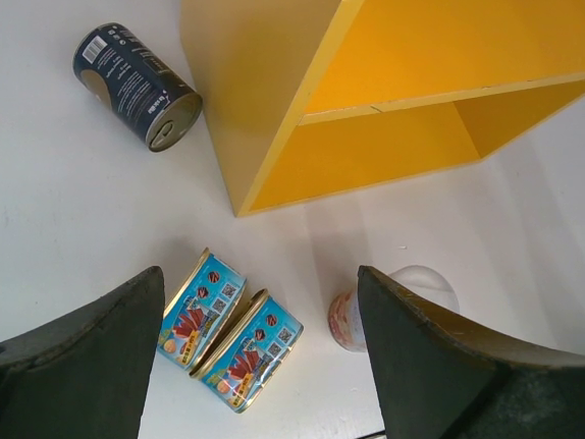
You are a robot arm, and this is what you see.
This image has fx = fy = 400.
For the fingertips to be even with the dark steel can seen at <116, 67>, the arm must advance 27cm.
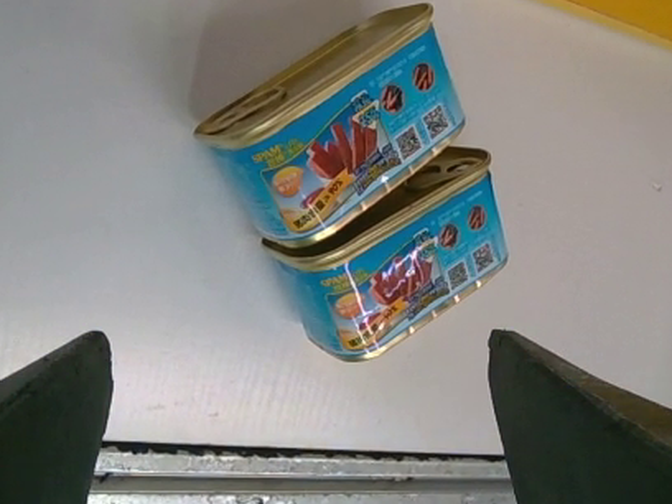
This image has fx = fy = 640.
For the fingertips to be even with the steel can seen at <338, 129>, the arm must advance 10cm.
